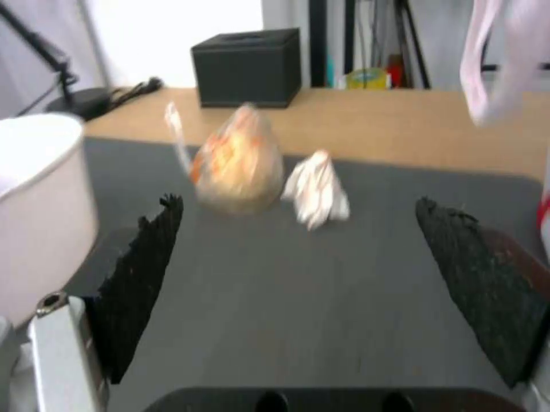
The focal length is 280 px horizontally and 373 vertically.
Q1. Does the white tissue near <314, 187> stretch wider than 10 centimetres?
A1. Nope.

